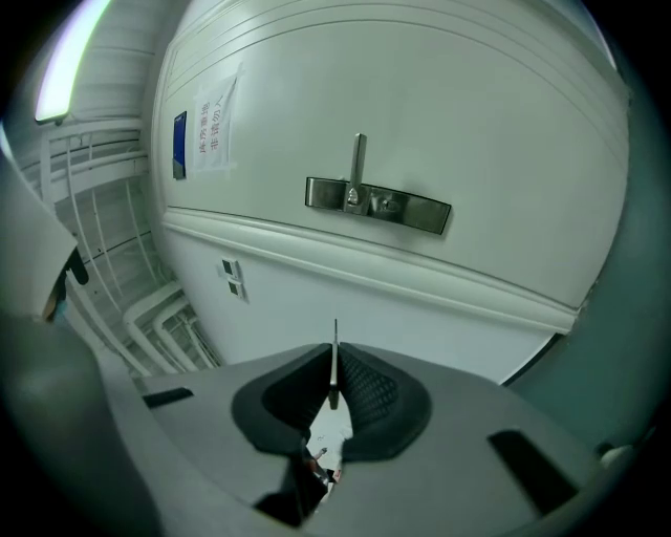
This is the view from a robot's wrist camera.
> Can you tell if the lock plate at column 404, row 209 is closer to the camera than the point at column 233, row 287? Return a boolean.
true
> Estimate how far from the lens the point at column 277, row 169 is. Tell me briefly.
Approximately 358 millimeters.
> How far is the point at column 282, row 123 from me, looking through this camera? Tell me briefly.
The point at column 282, row 123 sits about 298 millimeters away.
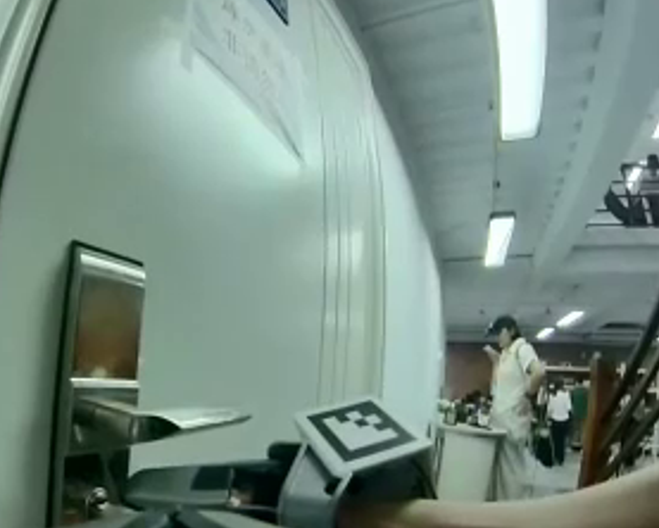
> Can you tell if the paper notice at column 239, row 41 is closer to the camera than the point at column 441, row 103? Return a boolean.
true
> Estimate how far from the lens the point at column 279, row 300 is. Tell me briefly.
Approximately 512 millimeters.
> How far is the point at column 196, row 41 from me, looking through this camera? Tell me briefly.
The point at column 196, row 41 sits about 402 millimeters away.
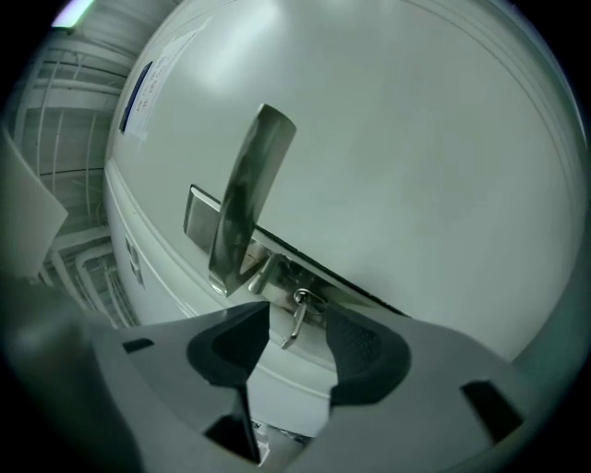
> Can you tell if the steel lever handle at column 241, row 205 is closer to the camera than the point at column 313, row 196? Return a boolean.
true
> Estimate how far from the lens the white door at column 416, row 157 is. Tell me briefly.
Approximately 88 millimeters.
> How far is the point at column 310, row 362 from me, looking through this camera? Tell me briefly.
The point at column 310, row 362 sits about 177 millimeters away.
